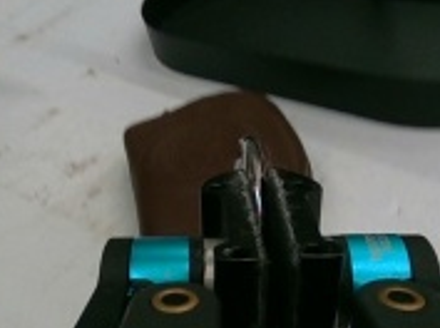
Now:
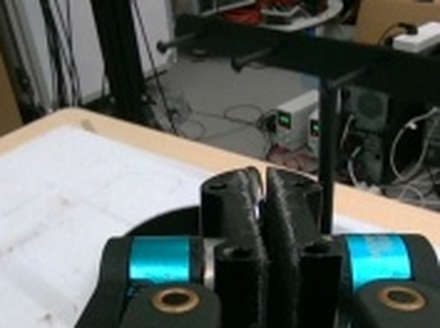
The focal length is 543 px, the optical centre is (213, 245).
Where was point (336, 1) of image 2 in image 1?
out of view
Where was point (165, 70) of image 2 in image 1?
out of view
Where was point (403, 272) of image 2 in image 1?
on the gripper
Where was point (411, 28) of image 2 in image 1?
out of view
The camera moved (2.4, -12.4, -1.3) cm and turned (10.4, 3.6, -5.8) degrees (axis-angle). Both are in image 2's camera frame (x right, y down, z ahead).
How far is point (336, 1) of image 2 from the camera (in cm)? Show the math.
Same point in image 1: out of view, so can't triangulate
Depth ≈ 285.4 cm
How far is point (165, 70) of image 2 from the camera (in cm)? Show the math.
Same point in image 1: out of view, so can't triangulate
Depth ≈ 278.0 cm
